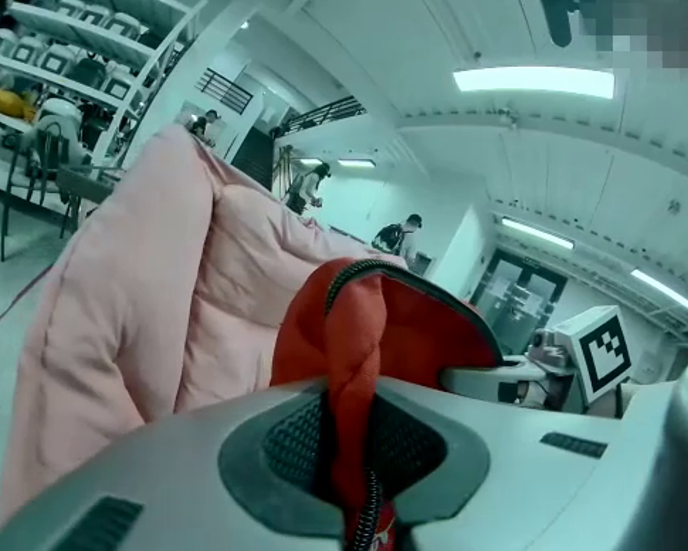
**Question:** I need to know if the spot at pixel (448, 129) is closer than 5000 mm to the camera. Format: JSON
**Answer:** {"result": true}

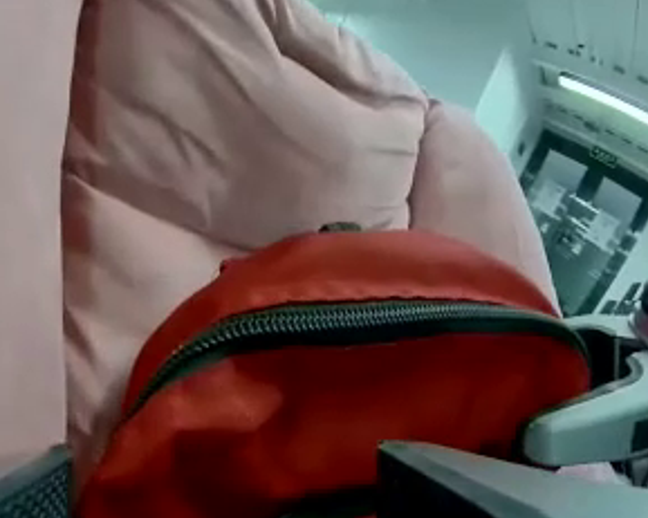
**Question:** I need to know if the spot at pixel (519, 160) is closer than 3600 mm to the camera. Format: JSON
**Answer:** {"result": false}

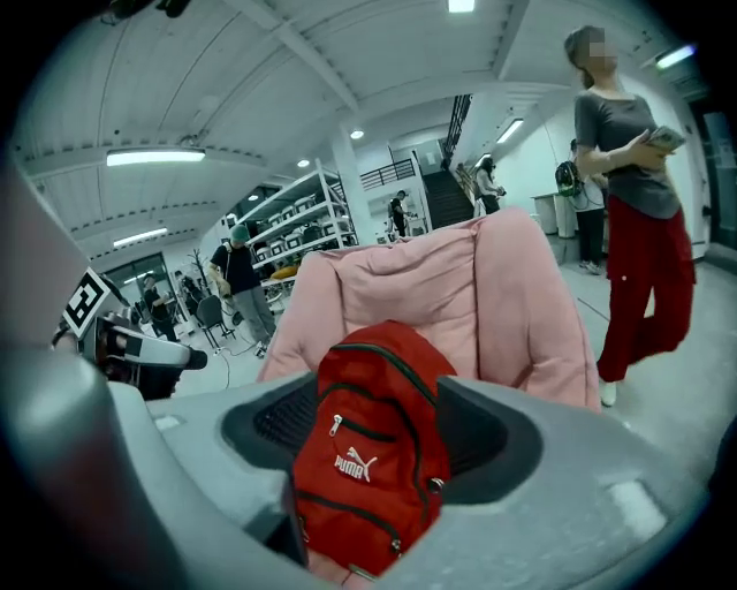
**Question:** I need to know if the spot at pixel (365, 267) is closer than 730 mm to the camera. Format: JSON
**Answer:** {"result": true}

